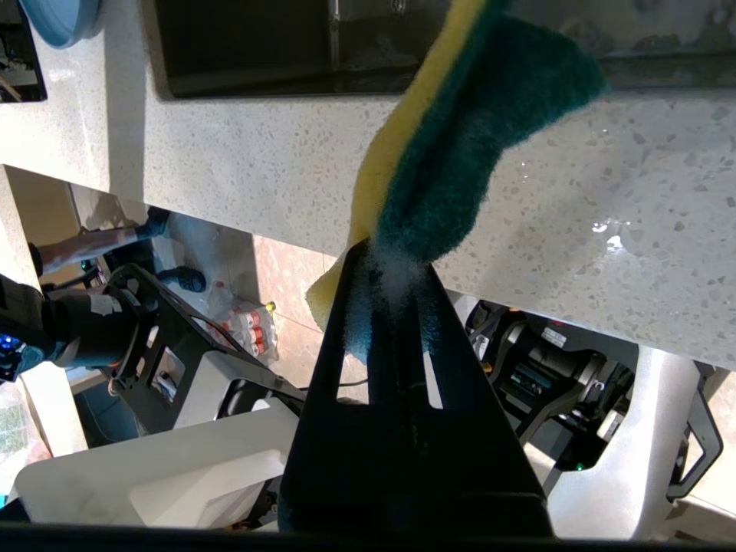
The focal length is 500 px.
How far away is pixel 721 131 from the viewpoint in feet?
0.577

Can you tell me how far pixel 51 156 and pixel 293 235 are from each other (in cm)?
50.4

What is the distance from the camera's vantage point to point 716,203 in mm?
183

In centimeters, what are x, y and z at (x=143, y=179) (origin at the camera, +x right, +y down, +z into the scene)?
(-22.7, -9.7, 48.5)

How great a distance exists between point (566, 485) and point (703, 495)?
309mm

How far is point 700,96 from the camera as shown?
6.98 inches

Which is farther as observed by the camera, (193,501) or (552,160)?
(193,501)

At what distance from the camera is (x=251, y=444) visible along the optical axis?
39.8cm

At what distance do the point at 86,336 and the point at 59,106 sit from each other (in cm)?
28.5

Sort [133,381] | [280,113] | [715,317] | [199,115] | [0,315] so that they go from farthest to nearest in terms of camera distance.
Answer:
[133,381] → [0,315] → [199,115] → [280,113] → [715,317]

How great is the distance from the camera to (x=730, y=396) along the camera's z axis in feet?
3.210

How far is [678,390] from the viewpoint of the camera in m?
0.805

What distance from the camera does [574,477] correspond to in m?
0.986

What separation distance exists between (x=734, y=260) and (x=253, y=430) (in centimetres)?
35.4

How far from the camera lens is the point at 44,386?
50.09 inches

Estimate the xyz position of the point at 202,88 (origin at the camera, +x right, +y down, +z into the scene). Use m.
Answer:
(-0.154, -0.174, 0.449)

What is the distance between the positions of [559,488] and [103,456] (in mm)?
957

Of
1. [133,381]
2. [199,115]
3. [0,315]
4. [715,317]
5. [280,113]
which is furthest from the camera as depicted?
[133,381]

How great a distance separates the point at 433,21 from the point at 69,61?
0.396 m

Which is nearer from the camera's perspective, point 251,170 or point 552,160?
point 552,160

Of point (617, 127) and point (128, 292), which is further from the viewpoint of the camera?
point (128, 292)

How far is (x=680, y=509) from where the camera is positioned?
1089mm

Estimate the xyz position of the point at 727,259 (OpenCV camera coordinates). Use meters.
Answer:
(0.131, -0.006, 0.186)
